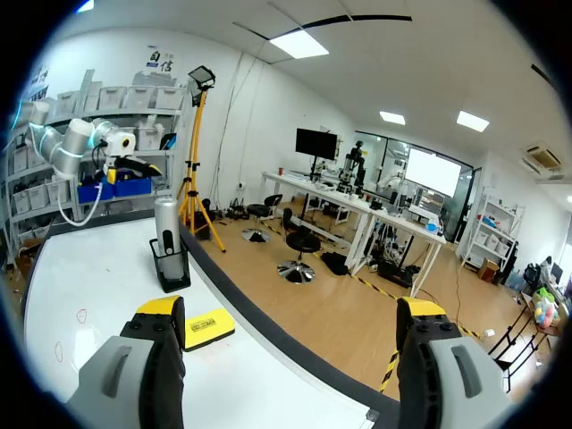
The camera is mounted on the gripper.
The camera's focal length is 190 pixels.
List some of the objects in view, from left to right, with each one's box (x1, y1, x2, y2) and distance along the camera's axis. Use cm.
white storage bin: [137, 128, 163, 151]; 133.5 cm
black wire mesh holder: [149, 239, 191, 293]; 33.4 cm
white storage bin: [156, 87, 185, 110]; 124.1 cm
yellow tripod: [177, 89, 226, 252]; 189.3 cm
black stool: [241, 194, 282, 242]; 231.7 cm
black stool: [277, 208, 321, 284]; 174.6 cm
black monitor: [296, 129, 337, 160]; 234.6 cm
white projection screen: [405, 148, 461, 197]; 144.2 cm

